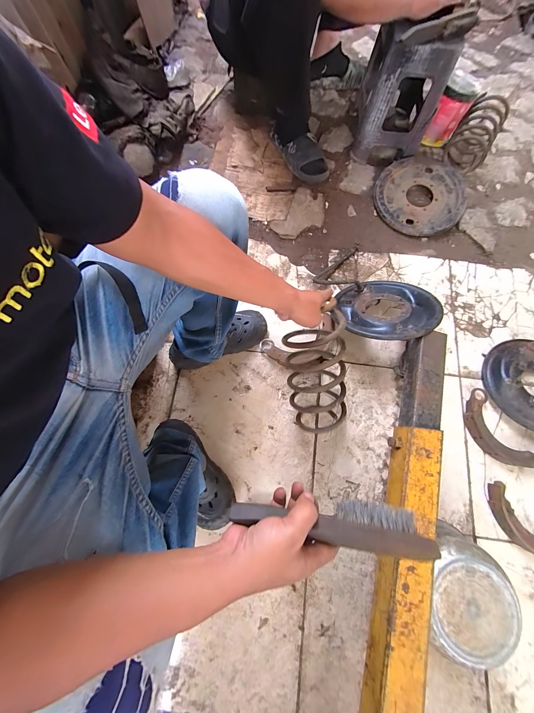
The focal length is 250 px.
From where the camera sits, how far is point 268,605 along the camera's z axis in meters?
0.583

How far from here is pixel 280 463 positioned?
2.177ft

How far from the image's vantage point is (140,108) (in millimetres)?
849

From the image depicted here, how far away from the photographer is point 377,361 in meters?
0.747

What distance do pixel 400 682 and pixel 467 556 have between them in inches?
9.48

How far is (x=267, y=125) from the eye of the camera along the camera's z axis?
38.84 inches

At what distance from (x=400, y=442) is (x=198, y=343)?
0.503 m

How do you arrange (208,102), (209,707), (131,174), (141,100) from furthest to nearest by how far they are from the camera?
(208,102), (141,100), (209,707), (131,174)

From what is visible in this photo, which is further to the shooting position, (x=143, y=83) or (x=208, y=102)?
(x=208, y=102)

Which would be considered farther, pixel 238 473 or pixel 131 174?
pixel 238 473

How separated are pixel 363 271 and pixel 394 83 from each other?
20.87 inches

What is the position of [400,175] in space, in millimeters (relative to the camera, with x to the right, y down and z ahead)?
(472, -640, 900)

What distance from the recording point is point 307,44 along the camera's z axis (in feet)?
1.998

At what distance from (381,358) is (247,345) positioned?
1.295ft

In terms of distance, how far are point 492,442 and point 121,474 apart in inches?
33.23

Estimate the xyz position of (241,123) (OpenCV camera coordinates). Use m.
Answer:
(-0.099, -0.901, 0.982)

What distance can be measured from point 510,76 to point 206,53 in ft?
4.327

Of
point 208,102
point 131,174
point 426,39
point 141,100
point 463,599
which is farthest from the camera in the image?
point 208,102

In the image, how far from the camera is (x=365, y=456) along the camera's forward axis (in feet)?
2.197

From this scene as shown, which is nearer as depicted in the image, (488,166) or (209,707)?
(209,707)

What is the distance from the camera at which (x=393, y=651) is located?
426 mm

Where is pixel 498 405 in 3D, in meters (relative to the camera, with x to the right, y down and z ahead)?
(0.624, 0.132, 0.684)

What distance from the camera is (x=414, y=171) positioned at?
89.8cm
